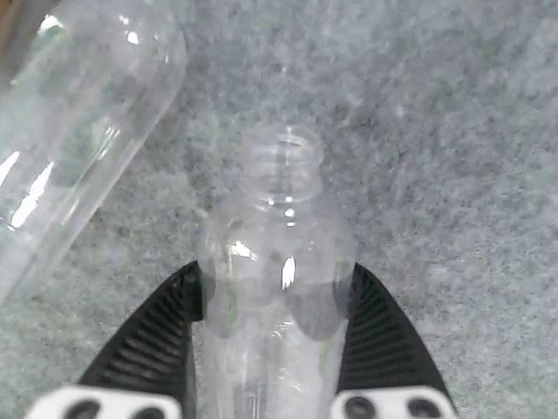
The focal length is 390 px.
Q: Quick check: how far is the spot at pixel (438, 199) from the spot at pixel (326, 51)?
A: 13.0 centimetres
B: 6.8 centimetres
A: B
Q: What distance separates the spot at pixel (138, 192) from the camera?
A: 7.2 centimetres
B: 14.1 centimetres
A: B
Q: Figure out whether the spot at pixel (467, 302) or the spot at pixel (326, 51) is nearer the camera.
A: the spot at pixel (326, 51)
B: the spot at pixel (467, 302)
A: A
